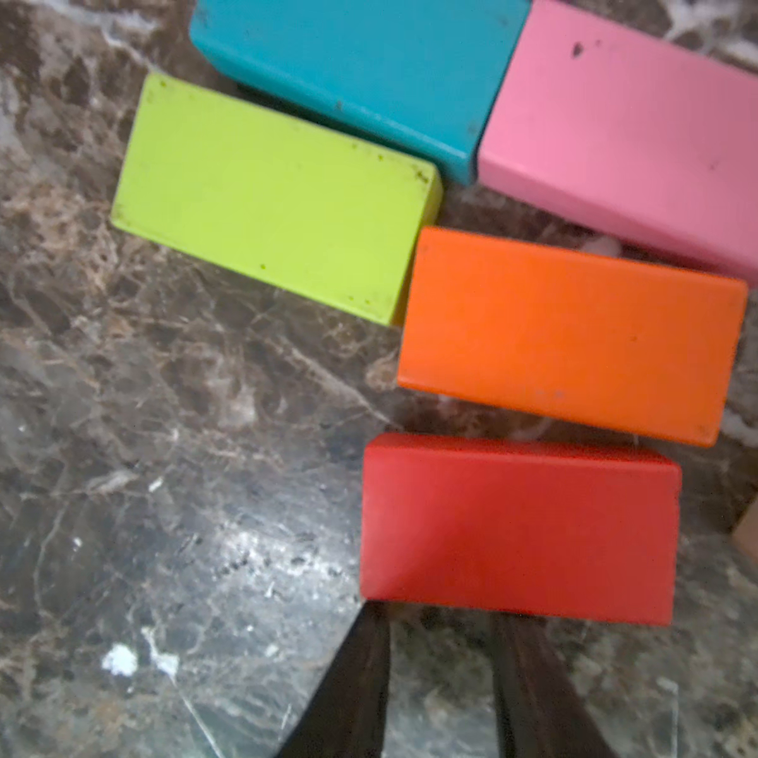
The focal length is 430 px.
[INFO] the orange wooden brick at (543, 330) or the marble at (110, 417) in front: orange wooden brick
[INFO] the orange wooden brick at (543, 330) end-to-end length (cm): 6
